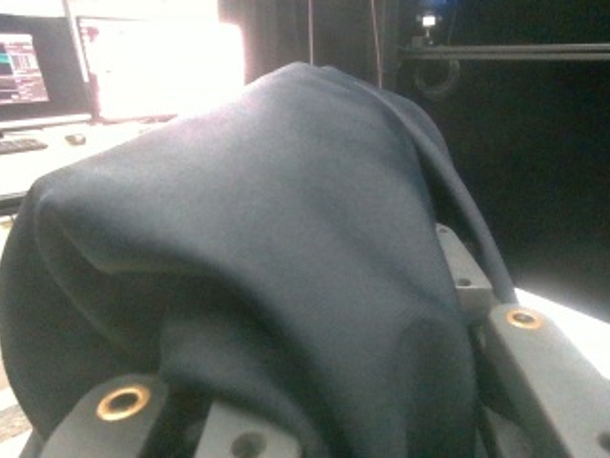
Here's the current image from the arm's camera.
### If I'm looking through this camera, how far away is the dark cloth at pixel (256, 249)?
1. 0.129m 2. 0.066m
2. 0.066m

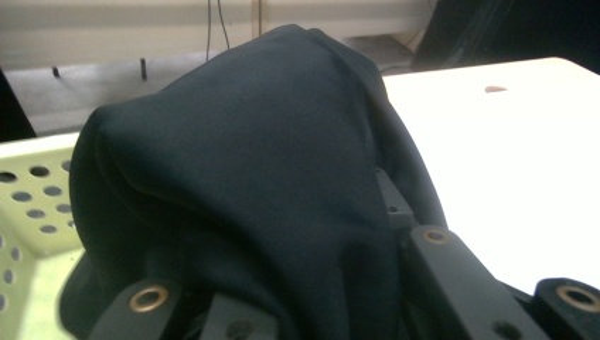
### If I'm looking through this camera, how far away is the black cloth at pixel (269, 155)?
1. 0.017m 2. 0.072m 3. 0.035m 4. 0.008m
2. 0.072m

